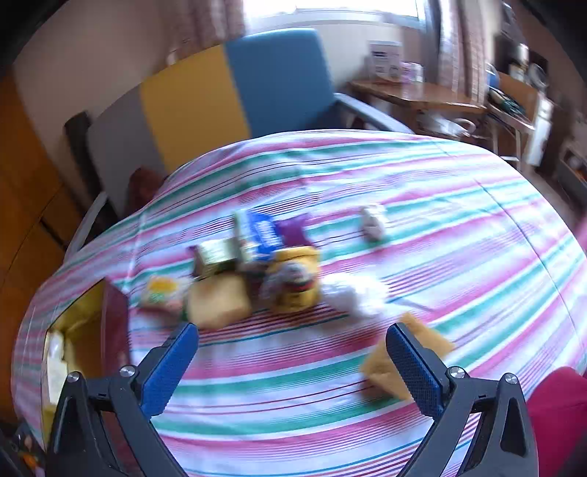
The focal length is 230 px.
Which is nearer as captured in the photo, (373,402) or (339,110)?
(373,402)

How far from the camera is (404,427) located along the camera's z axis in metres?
0.141

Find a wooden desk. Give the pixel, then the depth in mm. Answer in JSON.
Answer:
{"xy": [422, 95], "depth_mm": 628}

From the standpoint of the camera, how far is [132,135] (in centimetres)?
67.1

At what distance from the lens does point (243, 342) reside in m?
0.231

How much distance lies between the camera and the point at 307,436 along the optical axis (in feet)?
0.514

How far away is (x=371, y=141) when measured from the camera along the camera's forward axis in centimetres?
40.9

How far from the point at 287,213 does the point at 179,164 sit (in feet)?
2.373

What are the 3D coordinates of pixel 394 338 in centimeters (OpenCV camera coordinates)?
(5.1, 4.1, 9.8)

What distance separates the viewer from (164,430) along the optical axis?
0.542ft

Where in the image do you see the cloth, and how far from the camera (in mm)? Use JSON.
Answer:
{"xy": [459, 235], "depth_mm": 258}

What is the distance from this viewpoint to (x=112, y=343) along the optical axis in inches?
8.06

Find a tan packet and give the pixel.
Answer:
(385, 363)

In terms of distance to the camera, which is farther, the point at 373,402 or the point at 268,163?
the point at 268,163

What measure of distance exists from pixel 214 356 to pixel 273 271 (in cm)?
11.8

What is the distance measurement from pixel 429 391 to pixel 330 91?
0.968 m

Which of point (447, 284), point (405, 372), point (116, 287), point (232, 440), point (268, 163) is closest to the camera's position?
point (405, 372)

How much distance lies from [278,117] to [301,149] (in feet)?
1.630

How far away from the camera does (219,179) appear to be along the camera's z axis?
39.1 cm

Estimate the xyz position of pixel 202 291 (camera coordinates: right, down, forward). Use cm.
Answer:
(-10.0, 3.9, 23.6)
